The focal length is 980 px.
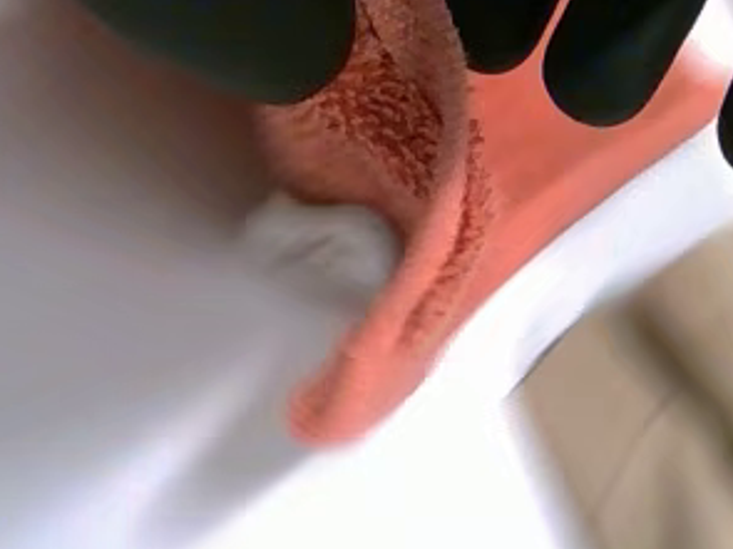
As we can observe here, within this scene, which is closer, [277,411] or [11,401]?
[11,401]

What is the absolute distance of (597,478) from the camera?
0.769 ft

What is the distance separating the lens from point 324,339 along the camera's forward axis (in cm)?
21.5

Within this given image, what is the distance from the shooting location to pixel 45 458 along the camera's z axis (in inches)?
6.55

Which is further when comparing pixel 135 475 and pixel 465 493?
pixel 465 493

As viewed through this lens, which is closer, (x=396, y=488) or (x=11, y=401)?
(x=11, y=401)

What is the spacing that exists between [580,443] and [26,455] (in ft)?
0.425

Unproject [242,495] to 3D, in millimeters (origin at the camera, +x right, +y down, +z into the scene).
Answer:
(-22, 40, 189)

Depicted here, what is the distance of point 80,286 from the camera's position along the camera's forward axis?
18.1 centimetres

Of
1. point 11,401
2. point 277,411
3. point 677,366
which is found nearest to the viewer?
point 11,401

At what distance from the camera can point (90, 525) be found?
0.168 metres

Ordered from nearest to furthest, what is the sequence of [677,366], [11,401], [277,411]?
1. [11,401]
2. [277,411]
3. [677,366]

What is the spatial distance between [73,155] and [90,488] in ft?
0.199

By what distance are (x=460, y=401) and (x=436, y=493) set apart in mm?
25

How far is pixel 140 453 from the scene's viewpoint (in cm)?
17.8

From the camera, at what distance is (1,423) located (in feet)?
0.537

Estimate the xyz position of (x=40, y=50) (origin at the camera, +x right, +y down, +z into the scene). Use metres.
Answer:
(-0.062, -0.043, 0.192)

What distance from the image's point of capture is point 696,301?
0.237 m

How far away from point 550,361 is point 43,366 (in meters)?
0.130

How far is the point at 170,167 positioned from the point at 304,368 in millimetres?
49

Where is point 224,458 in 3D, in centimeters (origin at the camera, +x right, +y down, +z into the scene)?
(-2.5, 3.3, 18.9)

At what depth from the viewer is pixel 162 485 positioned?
0.586 ft
